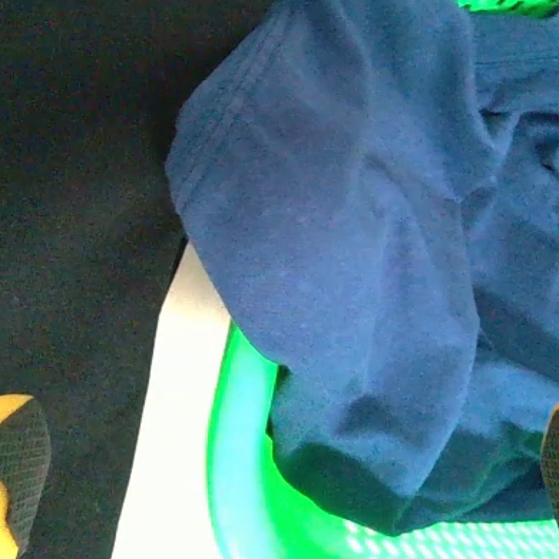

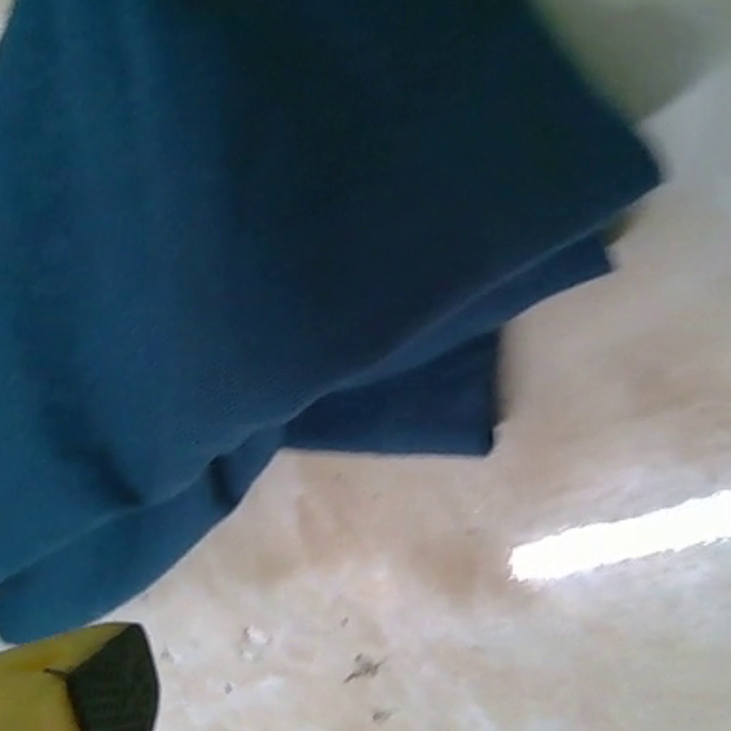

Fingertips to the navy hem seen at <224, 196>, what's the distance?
From the fingertips, the distance to the navy hem seen at <224, 196> comes to 75 mm.
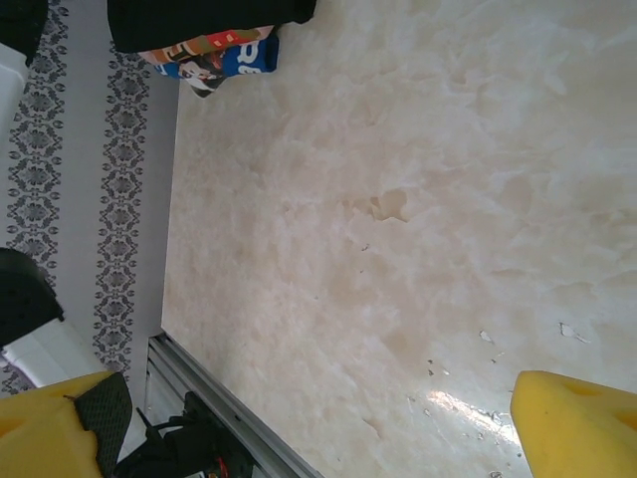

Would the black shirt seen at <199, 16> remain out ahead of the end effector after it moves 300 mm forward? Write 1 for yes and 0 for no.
1
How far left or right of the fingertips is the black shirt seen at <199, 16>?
In the left-right direction, the black shirt seen at <199, 16> is displaced from the claw by 123 mm left.
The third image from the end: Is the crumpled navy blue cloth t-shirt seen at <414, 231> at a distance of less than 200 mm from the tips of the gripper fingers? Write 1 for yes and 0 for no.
1
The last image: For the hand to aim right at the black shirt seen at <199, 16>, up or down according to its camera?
To point straight at the black shirt seen at <199, 16>, the robot's hand shifts in its camera picture up.
